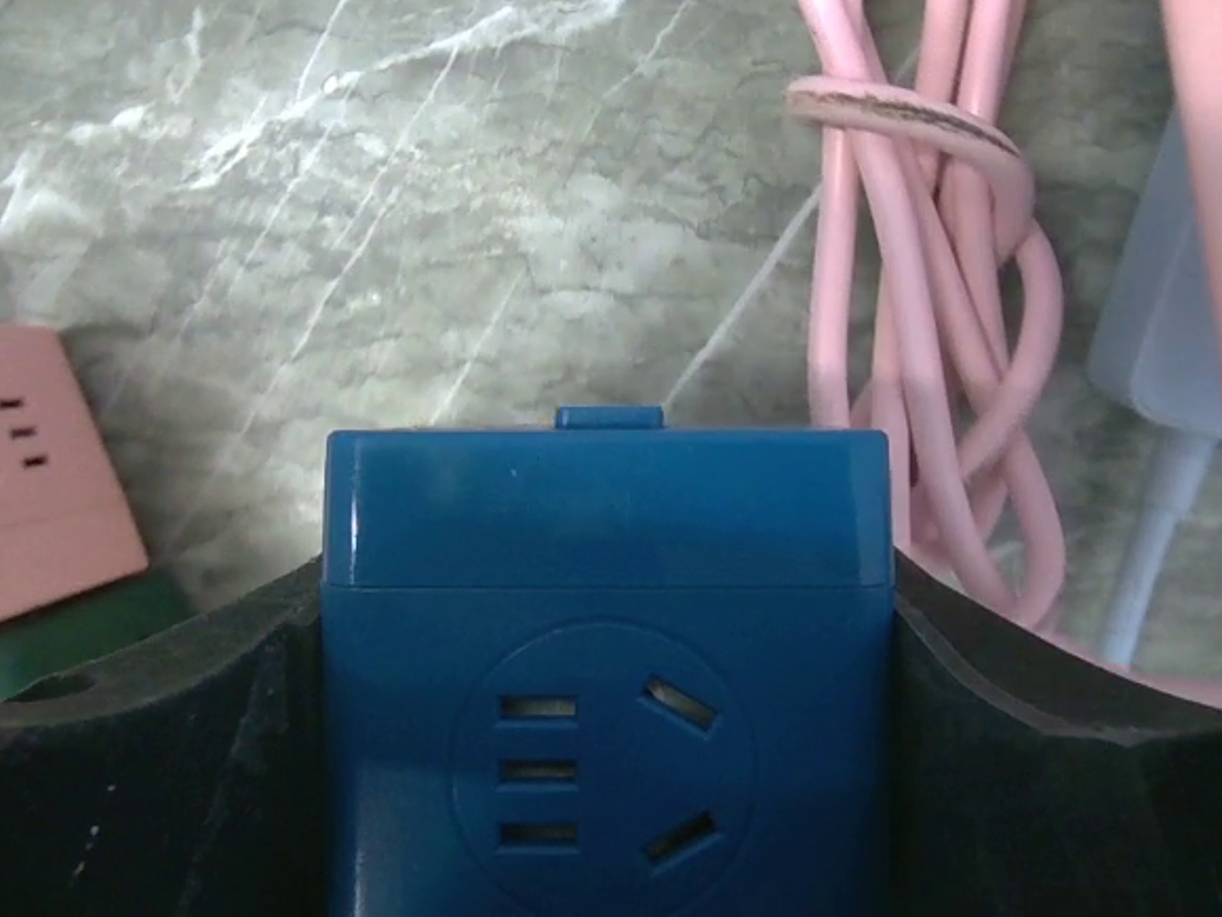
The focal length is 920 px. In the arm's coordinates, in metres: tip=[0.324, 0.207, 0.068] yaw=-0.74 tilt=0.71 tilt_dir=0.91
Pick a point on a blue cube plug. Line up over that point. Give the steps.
Blue cube plug: at (609, 578)
Where the gripper would land: (655, 447)
Error right in the image ≈ 0.005 m, after correcting for the viewing angle (in raw pixels, the point is left of the landing spot)
Error up in the image ≈ 0.008 m, after correcting for the viewing angle (in raw pixels, the point is below the landing spot)
Image right, in the arm's axes = (cos(yaw), sin(yaw)) = (cos(-0.74), sin(-0.74)) = (0.738, -0.674)
Image up, in the arm's axes = (-sin(yaw), cos(yaw)) = (0.674, 0.738)
Move = error right × image right + error up × image up = 0.005 × (0.738, -0.674) + 0.008 × (0.674, 0.738) = (0.009, 0.003) m
Goal = tip + move = (0.324, 0.207) + (0.009, 0.003) = (0.333, 0.210) m
Distance to move = √(0.009² + 0.003²) = 0.009 m
Lined up before the move (within 0.02 m)? 0.009 < 0.02, so yes
